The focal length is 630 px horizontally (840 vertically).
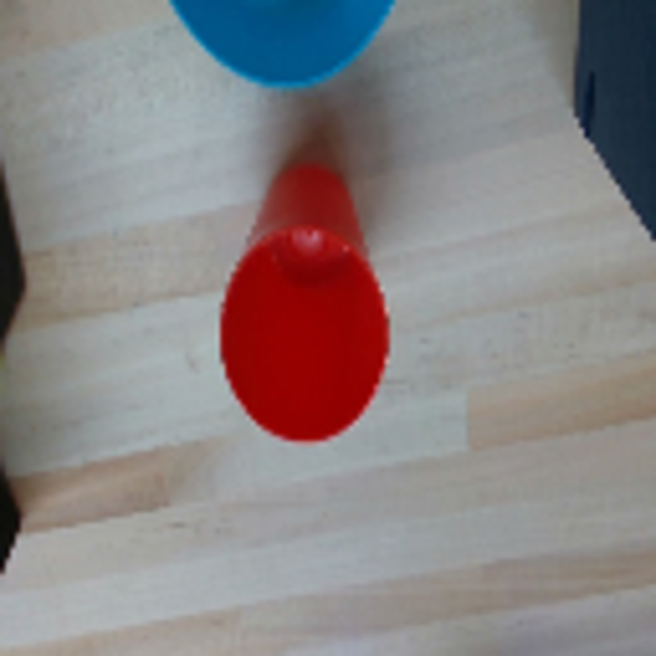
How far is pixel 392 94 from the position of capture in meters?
0.322

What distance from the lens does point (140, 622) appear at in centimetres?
45.0

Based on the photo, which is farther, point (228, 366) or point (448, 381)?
point (448, 381)

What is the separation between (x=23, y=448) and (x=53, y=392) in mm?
40

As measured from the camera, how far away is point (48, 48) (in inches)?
12.29

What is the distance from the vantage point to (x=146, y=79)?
318 millimetres

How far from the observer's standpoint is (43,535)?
42.1 centimetres

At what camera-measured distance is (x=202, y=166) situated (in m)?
0.334

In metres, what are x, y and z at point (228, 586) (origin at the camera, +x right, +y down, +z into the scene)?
(-0.070, 0.134, 0.439)

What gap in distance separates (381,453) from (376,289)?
0.140m

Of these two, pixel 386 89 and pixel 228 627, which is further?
pixel 228 627

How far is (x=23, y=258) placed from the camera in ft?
1.153

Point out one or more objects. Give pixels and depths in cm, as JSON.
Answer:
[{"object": "blue bowl", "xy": [284, 38], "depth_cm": 29.6}, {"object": "red cup", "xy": [304, 320], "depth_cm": 33.5}]

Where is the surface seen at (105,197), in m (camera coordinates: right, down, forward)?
(-0.119, -0.052, 0.339)

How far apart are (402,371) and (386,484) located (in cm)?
6.4

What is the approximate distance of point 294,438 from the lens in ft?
0.917

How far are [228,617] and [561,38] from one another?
1.137 feet
